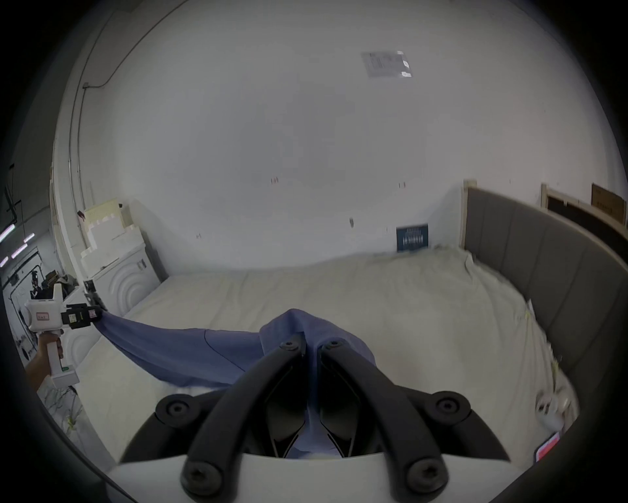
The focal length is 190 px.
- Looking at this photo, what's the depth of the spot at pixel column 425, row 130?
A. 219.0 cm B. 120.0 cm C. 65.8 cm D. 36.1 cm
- C. 65.8 cm
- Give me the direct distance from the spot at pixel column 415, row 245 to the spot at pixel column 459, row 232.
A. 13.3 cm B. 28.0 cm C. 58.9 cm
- B. 28.0 cm
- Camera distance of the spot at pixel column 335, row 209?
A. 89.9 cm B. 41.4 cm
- A. 89.9 cm
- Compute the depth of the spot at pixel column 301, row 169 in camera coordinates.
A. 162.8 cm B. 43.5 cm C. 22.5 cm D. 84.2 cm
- D. 84.2 cm
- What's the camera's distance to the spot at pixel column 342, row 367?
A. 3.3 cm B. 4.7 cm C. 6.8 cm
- C. 6.8 cm
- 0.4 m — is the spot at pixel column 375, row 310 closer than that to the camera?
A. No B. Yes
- A. No
